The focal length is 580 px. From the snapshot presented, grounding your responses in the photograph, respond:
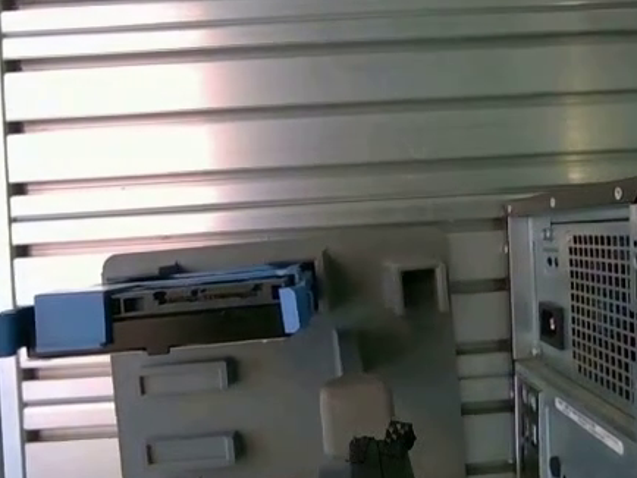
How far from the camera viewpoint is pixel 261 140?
37.5cm

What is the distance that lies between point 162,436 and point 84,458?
5.7 cm

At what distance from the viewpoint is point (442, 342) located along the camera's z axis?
368 millimetres

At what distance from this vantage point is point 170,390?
0.362 metres

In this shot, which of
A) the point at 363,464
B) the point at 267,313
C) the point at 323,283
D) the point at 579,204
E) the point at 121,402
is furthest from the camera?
the point at 121,402

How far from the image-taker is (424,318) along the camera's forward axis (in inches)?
14.50

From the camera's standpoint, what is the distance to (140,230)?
377 millimetres

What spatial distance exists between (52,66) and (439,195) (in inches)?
10.39

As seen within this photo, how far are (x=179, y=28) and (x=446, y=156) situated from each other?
0.191 meters

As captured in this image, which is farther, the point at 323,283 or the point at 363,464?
the point at 323,283

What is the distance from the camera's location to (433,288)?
1.146 feet

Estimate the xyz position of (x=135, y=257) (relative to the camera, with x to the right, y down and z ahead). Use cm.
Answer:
(-11.5, 1.2, 37.0)

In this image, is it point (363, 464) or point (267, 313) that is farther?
point (267, 313)

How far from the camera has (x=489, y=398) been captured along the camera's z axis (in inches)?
14.70

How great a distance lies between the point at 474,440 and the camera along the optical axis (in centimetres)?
37.4

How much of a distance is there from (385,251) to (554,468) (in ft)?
0.511

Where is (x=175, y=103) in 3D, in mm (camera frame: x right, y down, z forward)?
(-92, -87, 376)

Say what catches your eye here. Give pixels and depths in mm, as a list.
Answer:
- disk (175, 311): 223 mm
